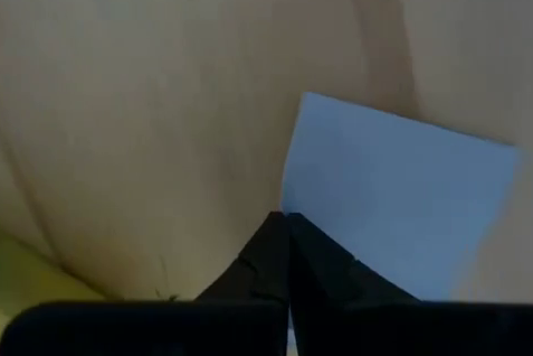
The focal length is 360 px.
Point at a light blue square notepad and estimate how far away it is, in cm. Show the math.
Position in the image: (399, 183)
Edge pixels: (285, 173), (489, 228)
Size in pixels = √((489 - 285)² + (228 - 173)²) = 211 px
Physical size ≈ 7.3 cm
Distance from the camera = focal length · physical size / size in pixels = 360 · 7.3 / 211 = 12.5 cm
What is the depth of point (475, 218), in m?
0.121
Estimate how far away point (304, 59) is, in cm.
10.8
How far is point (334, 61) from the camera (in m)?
0.108
